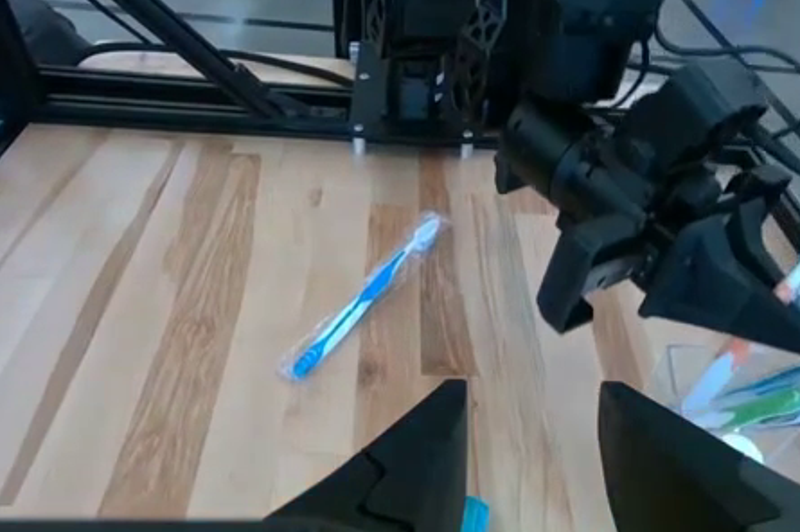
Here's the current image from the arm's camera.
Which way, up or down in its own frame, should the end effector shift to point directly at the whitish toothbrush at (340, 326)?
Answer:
It's down.
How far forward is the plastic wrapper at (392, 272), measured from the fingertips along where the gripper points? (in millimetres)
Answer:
341mm ahead.
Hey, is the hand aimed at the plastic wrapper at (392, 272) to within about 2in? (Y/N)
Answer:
N
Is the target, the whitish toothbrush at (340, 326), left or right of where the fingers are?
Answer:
For the whitish toothbrush at (340, 326), it's left.
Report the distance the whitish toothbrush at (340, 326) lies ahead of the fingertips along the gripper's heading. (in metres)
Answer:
0.290m from the fingertips.
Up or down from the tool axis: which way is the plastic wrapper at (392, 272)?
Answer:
The gripper should go down.
